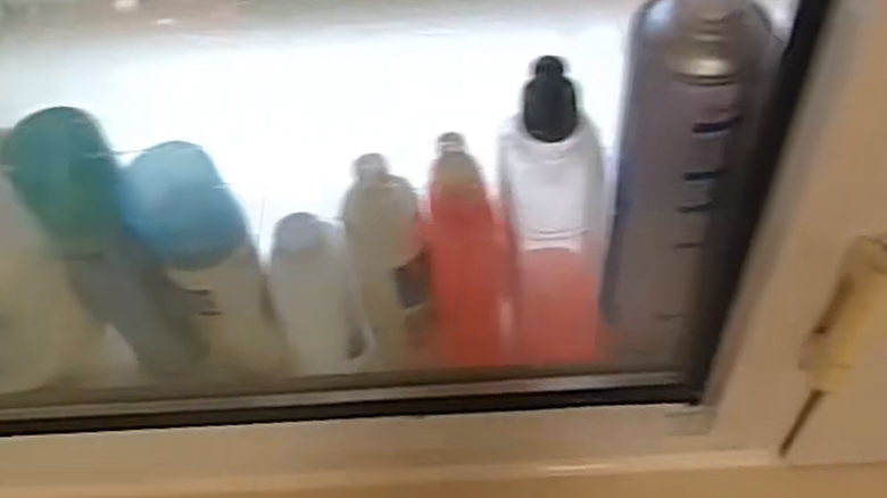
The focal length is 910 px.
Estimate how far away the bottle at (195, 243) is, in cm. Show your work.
Edge pixels: (147, 148), (283, 373)
Actual size ~ 15.2 cm
Size in pixels = sqrt((283 - 147)**2 + (373 - 148)**2) = 263 px
Distance = focal length * actual size / size in pixels = 910 * 15.2 / 263 = 52.6 cm
